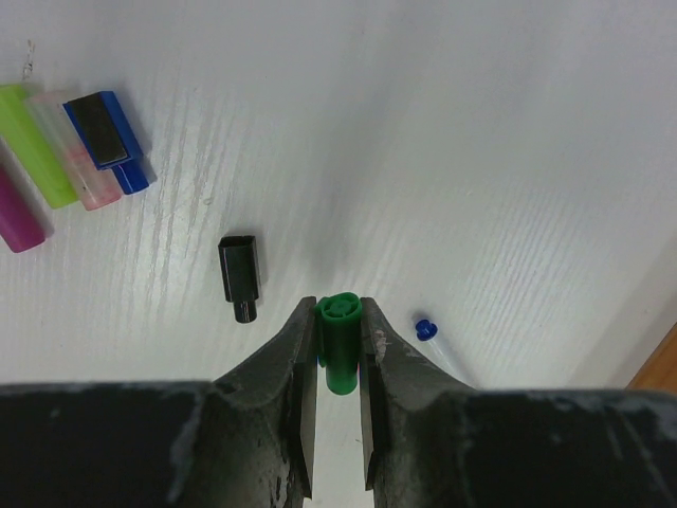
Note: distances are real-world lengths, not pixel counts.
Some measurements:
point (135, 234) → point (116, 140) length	1.5 in
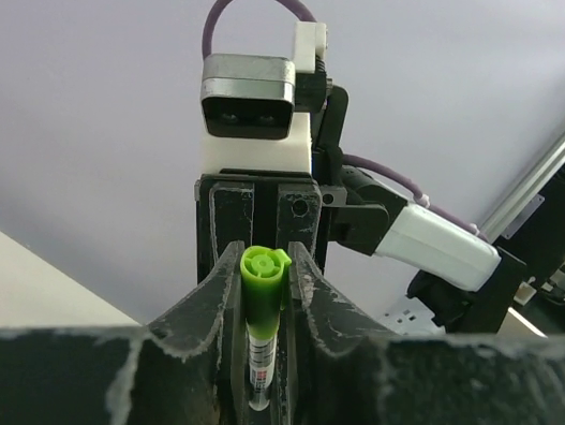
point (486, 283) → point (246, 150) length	13.8 in
